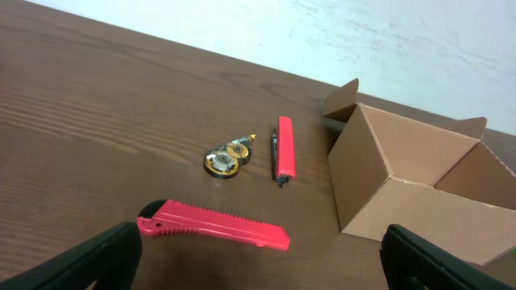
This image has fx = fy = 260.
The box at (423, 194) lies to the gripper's right.
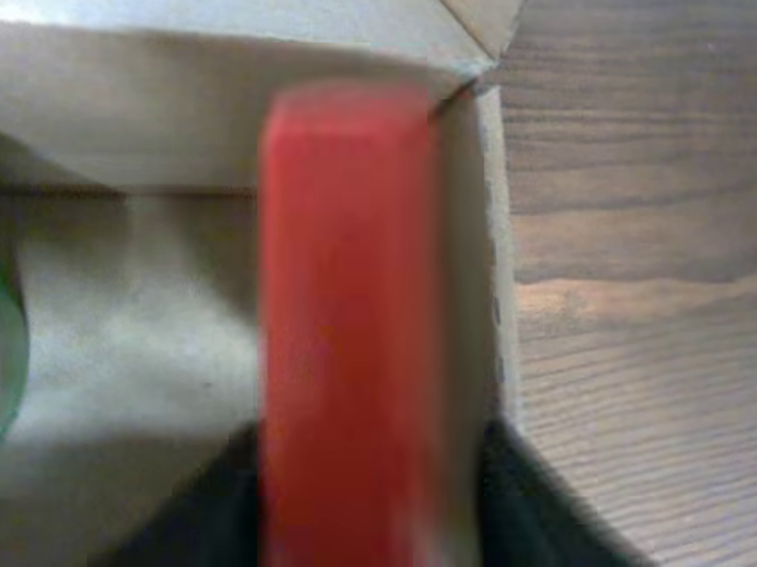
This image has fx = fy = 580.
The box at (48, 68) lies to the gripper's left.
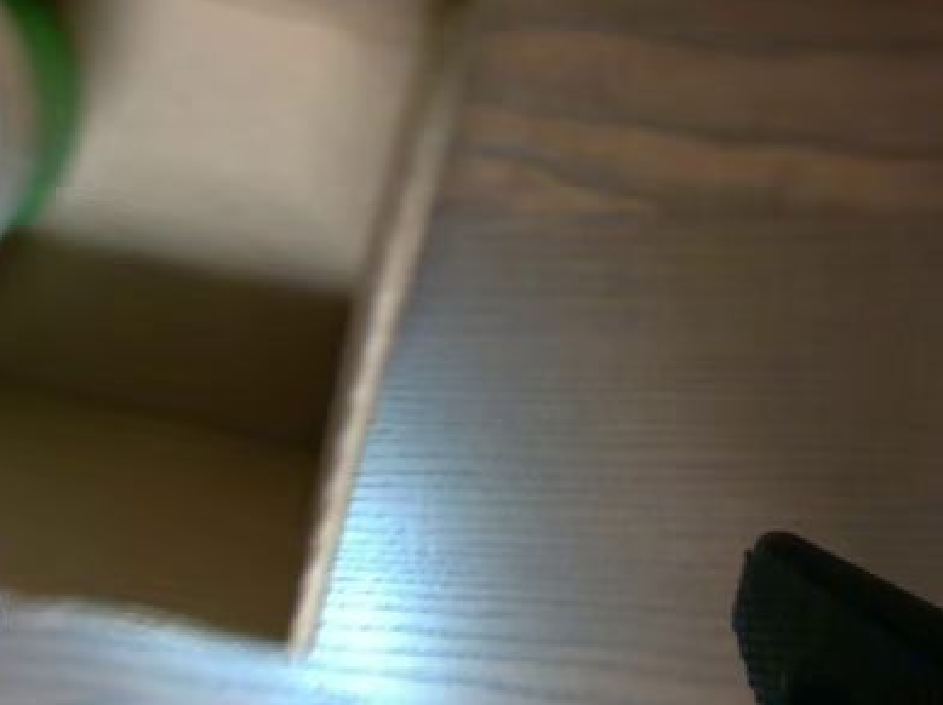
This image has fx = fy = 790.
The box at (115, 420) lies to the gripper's left.
